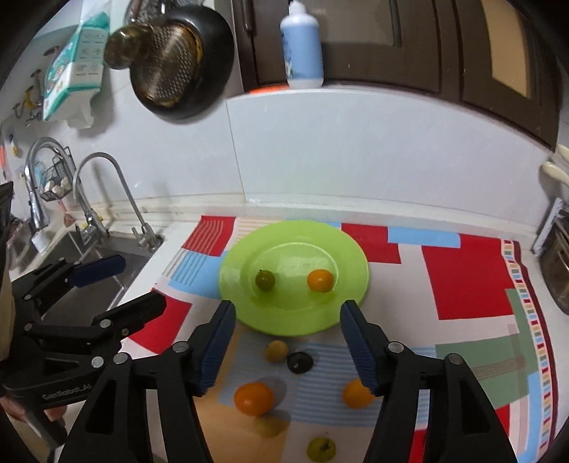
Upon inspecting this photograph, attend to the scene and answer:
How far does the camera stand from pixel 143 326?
10.7cm

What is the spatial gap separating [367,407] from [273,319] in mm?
155

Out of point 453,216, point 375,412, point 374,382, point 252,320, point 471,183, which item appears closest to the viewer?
point 374,382

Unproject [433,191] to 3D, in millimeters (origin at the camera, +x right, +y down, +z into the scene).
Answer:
(255, -93, 314)

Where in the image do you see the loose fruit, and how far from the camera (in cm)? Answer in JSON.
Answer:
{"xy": [253, 398], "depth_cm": 16.7}

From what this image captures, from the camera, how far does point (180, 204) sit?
0.450 m

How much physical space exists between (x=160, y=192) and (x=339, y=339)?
19.07 inches

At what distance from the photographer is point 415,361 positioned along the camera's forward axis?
0.066 m

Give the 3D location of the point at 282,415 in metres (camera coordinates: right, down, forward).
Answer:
(-0.006, 0.178, 0.177)

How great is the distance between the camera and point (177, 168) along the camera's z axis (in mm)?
397

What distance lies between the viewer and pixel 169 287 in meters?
0.314

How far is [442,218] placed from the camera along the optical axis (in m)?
0.328

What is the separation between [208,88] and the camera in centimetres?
25.5

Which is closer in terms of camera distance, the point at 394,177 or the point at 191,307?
the point at 191,307

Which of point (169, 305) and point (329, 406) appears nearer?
point (329, 406)

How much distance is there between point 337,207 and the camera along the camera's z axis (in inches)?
14.78

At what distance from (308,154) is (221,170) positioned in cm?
16.7

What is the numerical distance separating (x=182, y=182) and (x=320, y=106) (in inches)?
12.51
